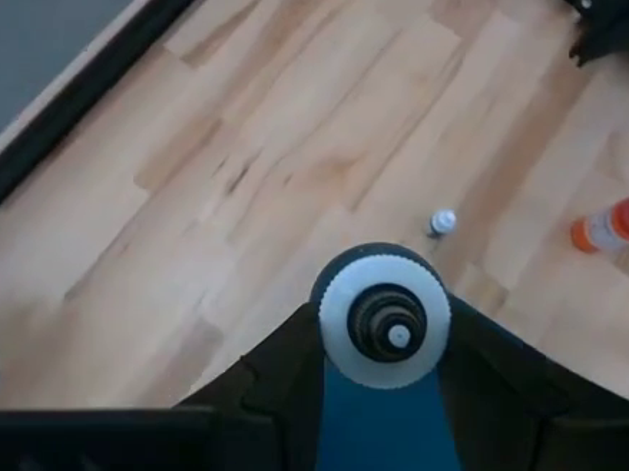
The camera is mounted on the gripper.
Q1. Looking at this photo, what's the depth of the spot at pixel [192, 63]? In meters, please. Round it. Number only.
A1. 0.45

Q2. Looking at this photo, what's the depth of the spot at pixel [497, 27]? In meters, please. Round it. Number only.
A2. 0.47

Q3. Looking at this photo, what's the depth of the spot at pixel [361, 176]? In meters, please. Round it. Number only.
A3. 0.43

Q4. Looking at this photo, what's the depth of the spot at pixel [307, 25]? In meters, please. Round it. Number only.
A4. 0.46

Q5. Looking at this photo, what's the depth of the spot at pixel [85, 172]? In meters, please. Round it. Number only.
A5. 0.42

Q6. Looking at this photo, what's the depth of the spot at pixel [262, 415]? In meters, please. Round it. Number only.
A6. 0.06

